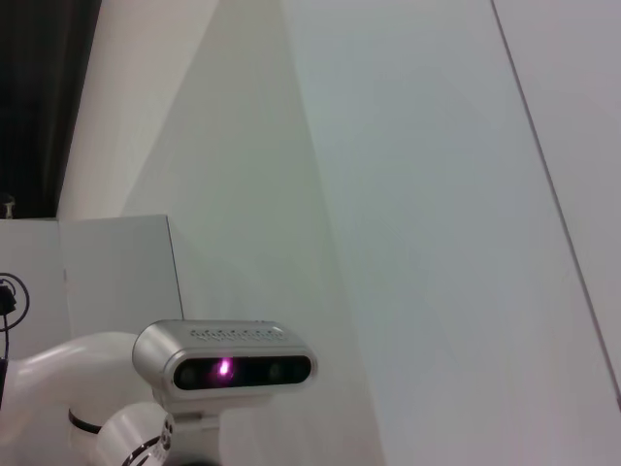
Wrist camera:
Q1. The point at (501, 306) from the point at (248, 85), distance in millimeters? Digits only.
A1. 707

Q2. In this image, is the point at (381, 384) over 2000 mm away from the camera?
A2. No.

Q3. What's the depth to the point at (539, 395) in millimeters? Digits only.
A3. 559

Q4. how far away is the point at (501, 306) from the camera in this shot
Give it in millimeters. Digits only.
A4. 586

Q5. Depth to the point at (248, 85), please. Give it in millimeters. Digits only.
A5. 1113

